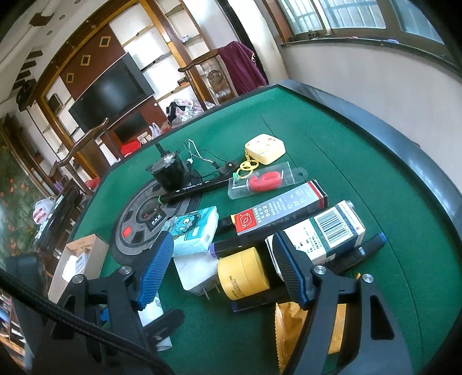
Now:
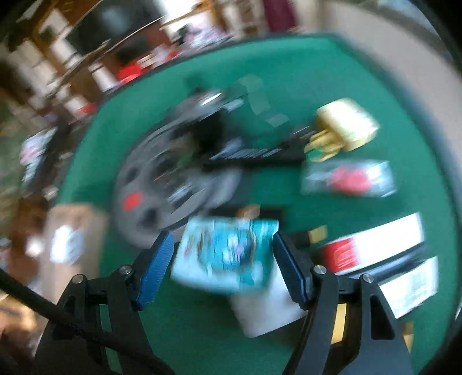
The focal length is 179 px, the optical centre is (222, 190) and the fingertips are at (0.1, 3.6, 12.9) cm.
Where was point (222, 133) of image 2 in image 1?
[183, 178]
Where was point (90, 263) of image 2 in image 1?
[93, 276]
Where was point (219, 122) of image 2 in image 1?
[179, 169]
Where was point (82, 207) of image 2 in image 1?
[90, 237]
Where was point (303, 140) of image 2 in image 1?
[234, 168]
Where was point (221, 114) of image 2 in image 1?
[179, 163]
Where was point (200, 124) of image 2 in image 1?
[166, 172]
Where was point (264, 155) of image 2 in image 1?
[206, 183]
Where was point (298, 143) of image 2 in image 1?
[229, 170]
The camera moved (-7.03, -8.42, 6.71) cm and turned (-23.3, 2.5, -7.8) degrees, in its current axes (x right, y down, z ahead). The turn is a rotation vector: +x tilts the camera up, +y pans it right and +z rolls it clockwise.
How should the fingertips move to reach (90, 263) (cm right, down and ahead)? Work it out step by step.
Match in image 1: (93, 276)
Lens distortion: large, but it has little effect on this depth
Corrected for the turn = (93, 276) rotated by (23.3, -2.5, 7.8) degrees = (87, 182)
Shift in y = 182 − 263 = -81 px
Pixels from centre = 182 − 190 = -8 px
Depth = (focal length × move down − pixels from centre × move ahead) / shift = (179 × (-8.42) − (-8) × 6.71) / (-81) = (-1507.18 − (-53.68)) / (-81) = -1453.5 / (-81) = 17.9 cm
Right of the camera ≈ -17.9 cm
Down from the camera ≈ 9.9 cm
Offset = (right, down, depth) − fingertips = (-17.9, 9.9, 17.9) − (0.1, 3.6, 12.9) = (-18.0, 6.3, 5.0) cm
Between the fingers? no
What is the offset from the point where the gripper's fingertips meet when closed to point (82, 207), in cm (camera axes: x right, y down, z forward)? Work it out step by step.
Match in image 1: (90, 237)
Lens distortion: too large to triangulate
Depth by eye ≈ 20.8 cm
Right of the camera ≈ -21.0 cm
Down from the camera ≈ 2.6 cm
Offset = (right, down, depth) − fingertips = (-21.0, 2.6, 20.8) − (0.1, 3.6, 12.9) = (-21.1, -1.0, 7.9) cm
Between the fingers? no
